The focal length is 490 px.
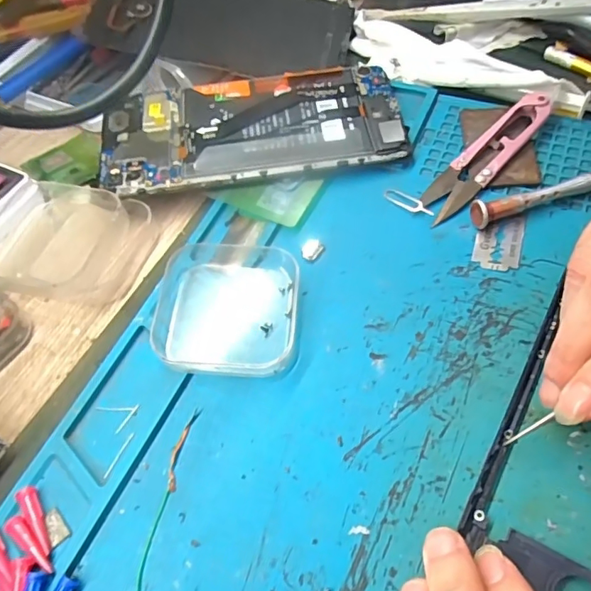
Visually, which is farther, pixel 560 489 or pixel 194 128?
pixel 194 128

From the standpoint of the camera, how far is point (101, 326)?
25.3cm

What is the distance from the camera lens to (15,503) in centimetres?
19.7

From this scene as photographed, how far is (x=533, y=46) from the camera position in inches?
12.67

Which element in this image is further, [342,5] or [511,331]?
[342,5]

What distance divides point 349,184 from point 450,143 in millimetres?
68

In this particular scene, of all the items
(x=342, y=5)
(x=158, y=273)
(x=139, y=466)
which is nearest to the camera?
(x=139, y=466)

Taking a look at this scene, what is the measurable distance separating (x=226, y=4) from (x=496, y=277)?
0.261 metres

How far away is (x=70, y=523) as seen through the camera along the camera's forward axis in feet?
0.638

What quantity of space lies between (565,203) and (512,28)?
0.511ft

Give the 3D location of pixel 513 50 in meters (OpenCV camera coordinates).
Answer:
(0.143, -0.159, 0.320)

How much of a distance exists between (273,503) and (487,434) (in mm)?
90

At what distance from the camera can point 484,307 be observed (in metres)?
0.224

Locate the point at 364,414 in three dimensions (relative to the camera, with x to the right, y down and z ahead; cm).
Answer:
(2.9, 5.0, 20.5)

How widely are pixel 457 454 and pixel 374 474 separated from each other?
3.4 cm

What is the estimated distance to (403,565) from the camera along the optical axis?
17.2 cm

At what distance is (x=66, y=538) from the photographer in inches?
7.53

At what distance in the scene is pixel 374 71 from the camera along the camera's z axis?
307 millimetres

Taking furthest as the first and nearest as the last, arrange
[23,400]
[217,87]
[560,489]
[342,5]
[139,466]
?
[342,5] > [217,87] > [23,400] > [139,466] > [560,489]

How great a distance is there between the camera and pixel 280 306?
0.237 metres

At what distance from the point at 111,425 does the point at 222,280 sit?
0.083m

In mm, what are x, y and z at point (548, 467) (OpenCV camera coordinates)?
(98, 67, 183)

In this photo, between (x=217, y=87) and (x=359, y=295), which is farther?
(x=217, y=87)
